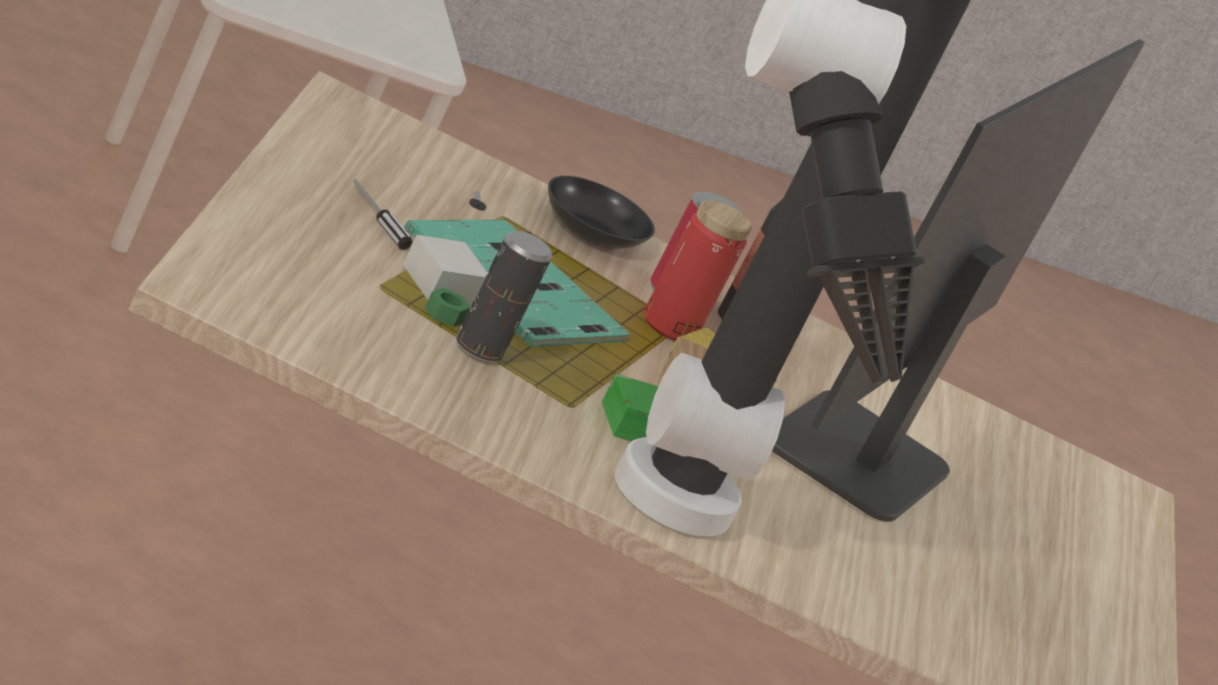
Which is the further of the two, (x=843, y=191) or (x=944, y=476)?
(x=944, y=476)

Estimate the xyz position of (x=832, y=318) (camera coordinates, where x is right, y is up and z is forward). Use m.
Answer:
(0.428, 0.046, 5.926)

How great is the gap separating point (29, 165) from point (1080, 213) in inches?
100.95

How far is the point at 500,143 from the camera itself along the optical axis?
5951 mm

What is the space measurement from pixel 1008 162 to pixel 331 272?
708 millimetres

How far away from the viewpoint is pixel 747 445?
119.09 inches

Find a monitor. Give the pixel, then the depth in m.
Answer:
(950, 289), 3.270 m

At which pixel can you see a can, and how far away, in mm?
[504,296], 3145 mm

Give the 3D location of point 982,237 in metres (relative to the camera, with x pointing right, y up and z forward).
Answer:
(0.394, 0.111, 3.260)

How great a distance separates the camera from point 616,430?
316.8 centimetres

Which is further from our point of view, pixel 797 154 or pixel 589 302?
pixel 797 154

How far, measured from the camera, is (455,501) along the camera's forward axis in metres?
4.673

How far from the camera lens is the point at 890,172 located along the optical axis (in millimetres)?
6534

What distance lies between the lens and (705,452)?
3.029 m

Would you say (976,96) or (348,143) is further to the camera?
(976,96)

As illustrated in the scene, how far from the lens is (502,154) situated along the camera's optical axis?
5.911m

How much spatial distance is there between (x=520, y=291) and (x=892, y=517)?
0.476 metres

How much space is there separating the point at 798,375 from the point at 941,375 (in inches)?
96.55

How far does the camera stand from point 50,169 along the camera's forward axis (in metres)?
5.027
